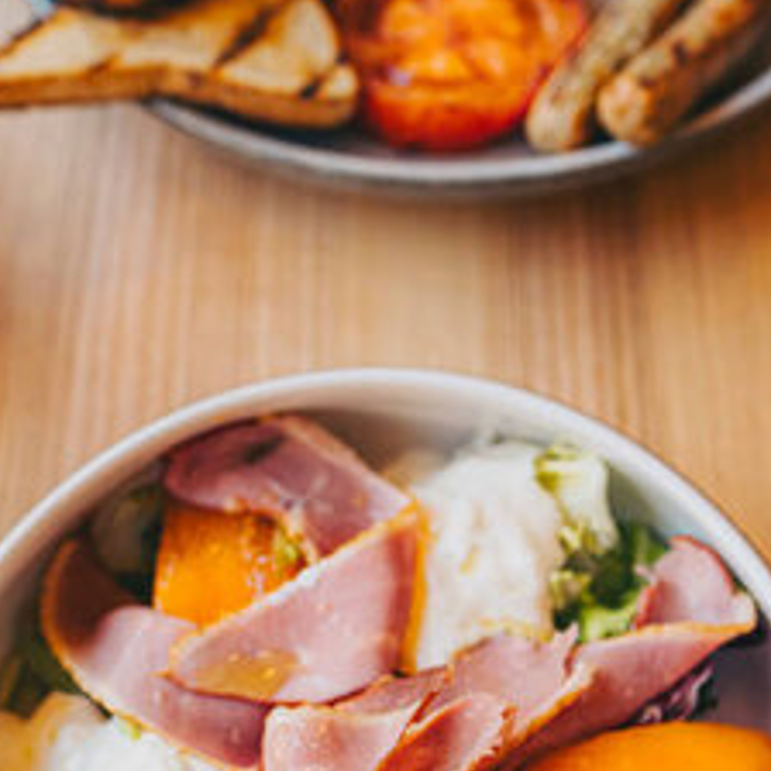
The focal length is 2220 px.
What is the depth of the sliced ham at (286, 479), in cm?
52.8
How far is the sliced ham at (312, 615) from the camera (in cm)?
51.0
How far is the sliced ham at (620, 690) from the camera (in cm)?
50.5
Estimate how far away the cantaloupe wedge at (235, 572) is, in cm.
53.1
